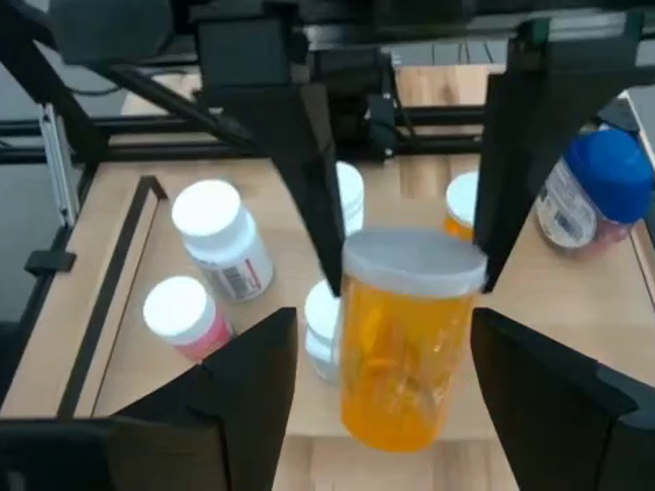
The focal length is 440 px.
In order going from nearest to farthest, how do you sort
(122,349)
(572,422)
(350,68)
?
(572,422), (122,349), (350,68)

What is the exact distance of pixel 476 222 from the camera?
15.0 cm

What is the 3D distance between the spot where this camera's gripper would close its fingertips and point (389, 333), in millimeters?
27

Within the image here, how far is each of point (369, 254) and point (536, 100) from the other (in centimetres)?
6.5

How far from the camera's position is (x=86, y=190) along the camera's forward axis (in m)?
0.624

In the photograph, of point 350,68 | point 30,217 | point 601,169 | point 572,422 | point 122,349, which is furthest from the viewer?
point 30,217

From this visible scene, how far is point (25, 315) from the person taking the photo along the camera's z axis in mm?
532

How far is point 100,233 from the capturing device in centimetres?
58.3

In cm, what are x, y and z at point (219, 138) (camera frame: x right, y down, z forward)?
(-14.2, -14.1, 59.0)

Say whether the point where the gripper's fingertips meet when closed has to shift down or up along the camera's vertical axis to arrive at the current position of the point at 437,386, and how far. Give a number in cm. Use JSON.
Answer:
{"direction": "down", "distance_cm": 2.6}

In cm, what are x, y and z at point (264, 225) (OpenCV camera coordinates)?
(-5.4, -1.7, 38.5)

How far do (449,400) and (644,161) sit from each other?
228 mm

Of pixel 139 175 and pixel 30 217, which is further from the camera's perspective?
pixel 30 217

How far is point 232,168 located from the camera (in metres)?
0.616

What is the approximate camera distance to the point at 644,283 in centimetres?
32.6

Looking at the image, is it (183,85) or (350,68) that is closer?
(350,68)

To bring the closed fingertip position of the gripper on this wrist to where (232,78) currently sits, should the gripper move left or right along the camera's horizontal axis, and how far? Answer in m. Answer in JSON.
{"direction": "left", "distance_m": 0.041}

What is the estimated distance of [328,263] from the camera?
0.149 m

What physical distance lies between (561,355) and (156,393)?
6.7 cm

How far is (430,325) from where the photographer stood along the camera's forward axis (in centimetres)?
13.1

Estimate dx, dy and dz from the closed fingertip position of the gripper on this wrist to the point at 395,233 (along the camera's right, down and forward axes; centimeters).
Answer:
(0.9, -2.4, 4.8)

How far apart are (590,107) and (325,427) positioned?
251 mm

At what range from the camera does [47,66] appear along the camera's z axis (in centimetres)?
51.7

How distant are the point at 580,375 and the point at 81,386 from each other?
1.017 feet

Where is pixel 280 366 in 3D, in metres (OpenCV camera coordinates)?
(-0.009, 0.023, 0.086)

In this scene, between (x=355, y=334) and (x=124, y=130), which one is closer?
(x=355, y=334)

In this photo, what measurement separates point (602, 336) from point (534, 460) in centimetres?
28.6
